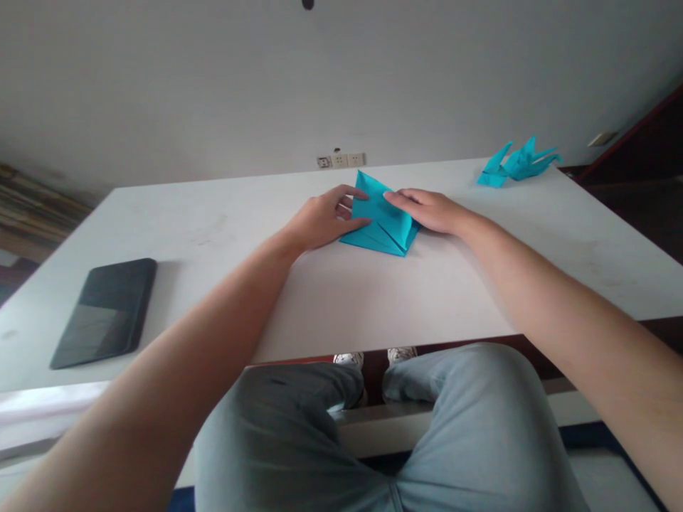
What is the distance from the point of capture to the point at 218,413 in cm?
35.7

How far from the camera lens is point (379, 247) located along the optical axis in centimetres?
31.6

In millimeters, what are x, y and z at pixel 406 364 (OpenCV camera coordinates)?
(199, 432, 639)

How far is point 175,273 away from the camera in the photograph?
34.0cm

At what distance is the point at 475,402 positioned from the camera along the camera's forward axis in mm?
330

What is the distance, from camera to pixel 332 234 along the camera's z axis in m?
0.32

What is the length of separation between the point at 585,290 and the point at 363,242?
25.8cm

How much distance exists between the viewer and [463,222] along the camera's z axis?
0.27 meters

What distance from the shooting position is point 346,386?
634 millimetres

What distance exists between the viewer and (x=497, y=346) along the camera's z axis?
14.75 inches

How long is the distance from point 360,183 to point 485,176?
23.9cm

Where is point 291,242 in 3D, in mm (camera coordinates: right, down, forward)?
(-58, -21, 276)

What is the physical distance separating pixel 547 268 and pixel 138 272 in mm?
499

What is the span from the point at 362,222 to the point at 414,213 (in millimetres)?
81

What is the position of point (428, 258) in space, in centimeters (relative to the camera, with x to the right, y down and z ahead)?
(12.2, 0.4, 29.6)

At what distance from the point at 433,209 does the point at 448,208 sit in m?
0.02

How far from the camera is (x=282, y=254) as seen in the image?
270mm
